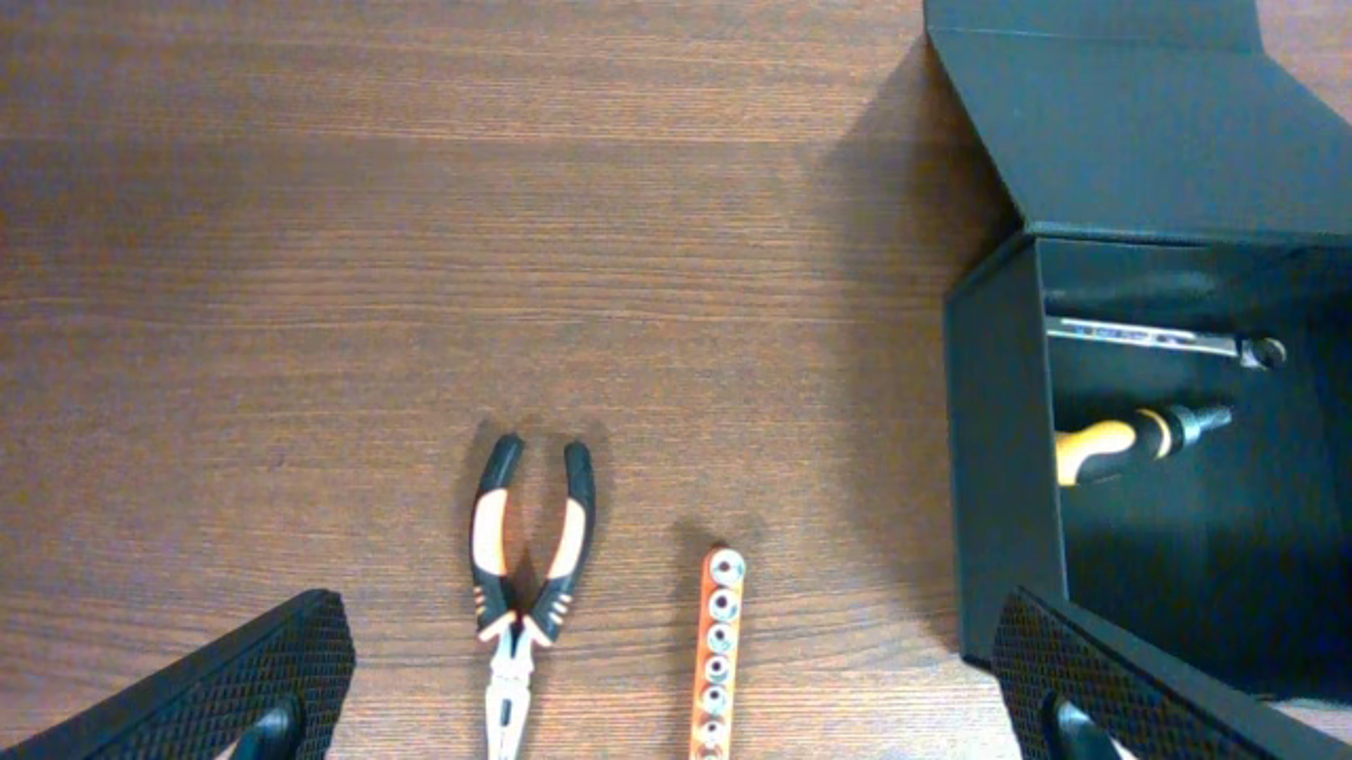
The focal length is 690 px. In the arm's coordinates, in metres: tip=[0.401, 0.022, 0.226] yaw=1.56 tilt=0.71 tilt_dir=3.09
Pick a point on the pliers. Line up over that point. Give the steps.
Pliers: pixel (522, 630)
Going straight down, the gripper lands at: (661, 575)
Error right in the image ≈ -0.061 m
Error up in the image ≈ -0.024 m
Image right, in the arm's axes = (cos(yaw), sin(yaw)) = (cos(1.56), sin(1.56)) = (0.011, 1.000)
Image up, in the arm's axes = (-sin(yaw), cos(yaw)) = (-1.000, 0.011)
Move = error right * image right + error up * image up = -0.061 * (0.011, 1.000) + (-0.024) * (-1.000, 0.011) = (0.023, -0.061) m
Goal = tip + move = (0.401, 0.022) + (0.023, -0.061) = (0.424, -0.039) m
Distance to move = sqrt(0.023^2 + (-0.061)^2) = 0.065 m
Lined up before the move (within 0.02 m)? 0.065 >= 0.02, so no
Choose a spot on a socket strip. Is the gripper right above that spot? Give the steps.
Socket strip: pixel (725, 566)
Going straight down, the gripper lands at: (661, 575)
Error right in the image ≈ 0.029 m
Error up in the image ≈ 0.004 m
Image right, in the arm's axes = (cos(yaw), sin(yaw)) = (cos(1.56), sin(1.56)) = (0.011, 1.000)
Image up, in the arm's axes = (-sin(yaw), cos(yaw)) = (-1.000, 0.011)
Move = error right * image right + error up * image up = 0.029 * (0.011, 1.000) + 0.004 * (-1.000, 0.011) = (-0.004, 0.029) m
Goal = tip + move = (0.401, 0.022) + (-0.004, 0.029) = (0.397, 0.051) m
Distance to move = sqrt((-0.004)^2 + 0.029^2) = 0.029 m
Lined up (within 0.02 m)? 0.029 >= 0.02, so no
